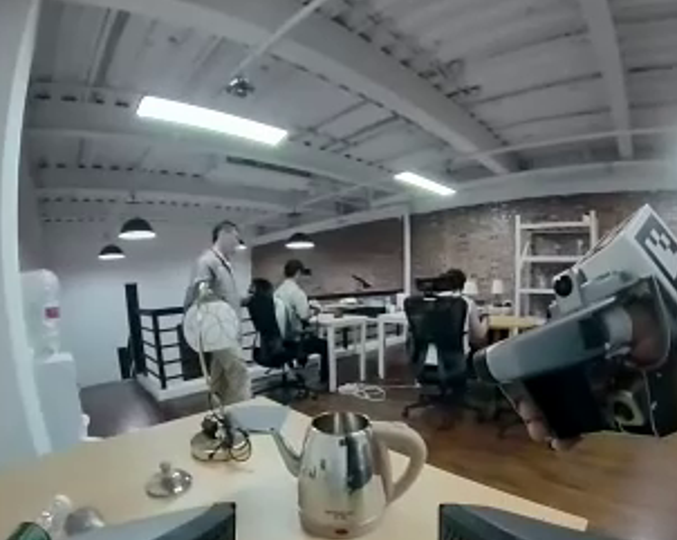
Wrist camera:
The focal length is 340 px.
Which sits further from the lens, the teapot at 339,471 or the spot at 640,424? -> teapot at 339,471
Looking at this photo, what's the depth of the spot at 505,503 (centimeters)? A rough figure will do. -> 47
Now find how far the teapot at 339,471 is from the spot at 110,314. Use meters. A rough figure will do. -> 5.92
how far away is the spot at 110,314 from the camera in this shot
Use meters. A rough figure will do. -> 4.98
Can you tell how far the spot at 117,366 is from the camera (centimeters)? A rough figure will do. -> 487
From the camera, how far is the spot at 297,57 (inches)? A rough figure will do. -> 84
